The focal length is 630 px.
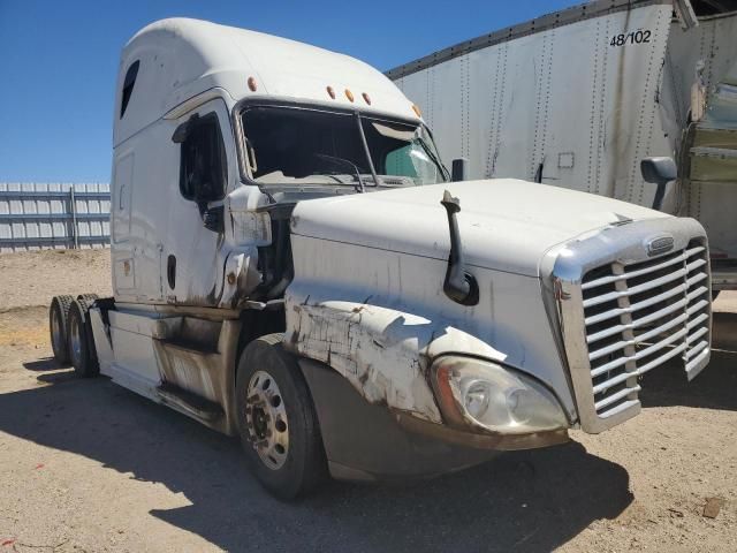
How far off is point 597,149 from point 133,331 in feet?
16.7

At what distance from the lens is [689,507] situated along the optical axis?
3.56 meters

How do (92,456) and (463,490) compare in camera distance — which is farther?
(92,456)

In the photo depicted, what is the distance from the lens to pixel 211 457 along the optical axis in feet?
15.3

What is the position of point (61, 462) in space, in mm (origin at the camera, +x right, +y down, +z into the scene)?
(-2273, 1378, 4672)

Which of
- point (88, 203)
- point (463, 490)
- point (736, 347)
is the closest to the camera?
point (463, 490)

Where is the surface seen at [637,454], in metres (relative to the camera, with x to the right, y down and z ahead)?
(1.84, 1.22, 4.32)

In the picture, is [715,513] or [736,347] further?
[736,347]

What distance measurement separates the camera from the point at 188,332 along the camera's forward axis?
505 centimetres

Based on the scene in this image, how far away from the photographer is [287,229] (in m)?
4.20

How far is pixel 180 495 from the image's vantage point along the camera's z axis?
3.98 meters

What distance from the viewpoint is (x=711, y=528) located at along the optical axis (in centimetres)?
331

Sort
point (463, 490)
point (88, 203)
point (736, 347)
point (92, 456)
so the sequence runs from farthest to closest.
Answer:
point (88, 203)
point (736, 347)
point (92, 456)
point (463, 490)

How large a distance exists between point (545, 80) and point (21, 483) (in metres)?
6.43

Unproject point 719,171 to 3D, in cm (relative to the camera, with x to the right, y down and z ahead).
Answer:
(348, -105, 626)

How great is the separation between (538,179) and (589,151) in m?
0.62

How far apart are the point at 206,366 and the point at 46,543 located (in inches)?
58.4

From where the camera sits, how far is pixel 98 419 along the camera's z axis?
19.0ft

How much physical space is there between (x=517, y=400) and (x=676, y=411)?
3209mm

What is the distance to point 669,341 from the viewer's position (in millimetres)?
3377

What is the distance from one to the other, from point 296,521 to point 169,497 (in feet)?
3.10

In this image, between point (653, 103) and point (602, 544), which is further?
point (653, 103)

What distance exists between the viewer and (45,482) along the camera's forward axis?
4.29 meters
